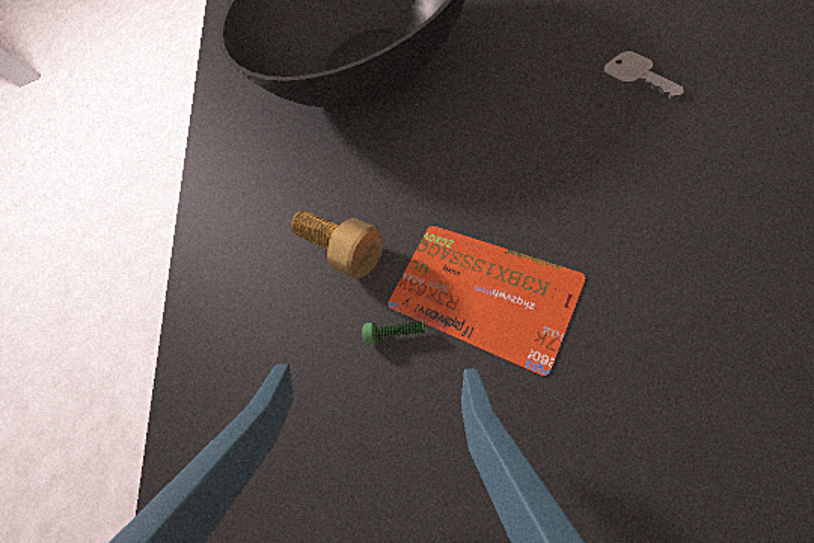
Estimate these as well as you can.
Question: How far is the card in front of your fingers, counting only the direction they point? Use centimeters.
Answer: 5.2 cm forward.

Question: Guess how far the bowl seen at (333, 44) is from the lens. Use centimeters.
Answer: It's roughly 30.8 cm from the lens.

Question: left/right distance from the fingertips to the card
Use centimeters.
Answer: Looks like 5.3 cm right.

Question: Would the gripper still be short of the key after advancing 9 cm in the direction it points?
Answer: yes

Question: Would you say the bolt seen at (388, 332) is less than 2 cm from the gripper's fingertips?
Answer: no

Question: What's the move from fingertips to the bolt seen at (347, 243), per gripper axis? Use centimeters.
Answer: To get to the bolt seen at (347, 243): 1.9 cm left, 3.7 cm up and 6.1 cm forward.

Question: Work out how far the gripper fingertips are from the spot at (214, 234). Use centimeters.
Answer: Looks like 17.8 cm.

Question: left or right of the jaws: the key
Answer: Right, no doubt.

